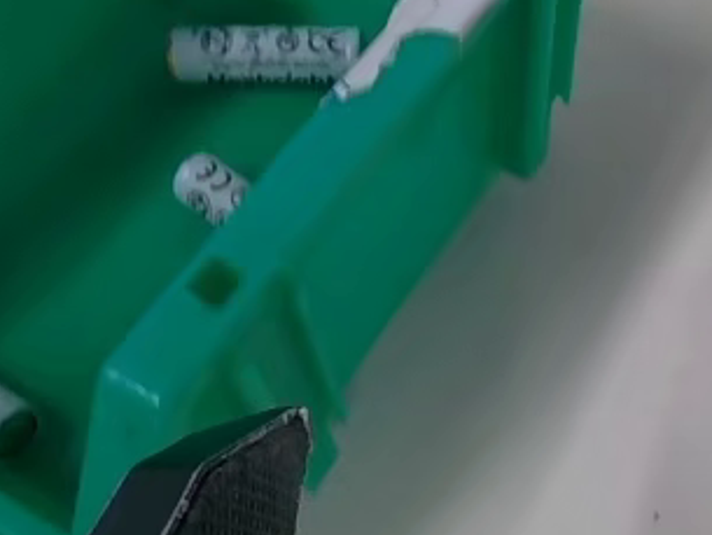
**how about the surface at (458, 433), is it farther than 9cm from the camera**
Yep.

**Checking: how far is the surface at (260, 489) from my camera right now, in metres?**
0.085m.

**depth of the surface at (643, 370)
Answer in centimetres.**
21.0cm.

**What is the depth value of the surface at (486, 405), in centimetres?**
20.8cm.

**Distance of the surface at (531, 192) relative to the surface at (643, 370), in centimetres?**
5.7cm.

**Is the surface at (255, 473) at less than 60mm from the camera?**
Nope.

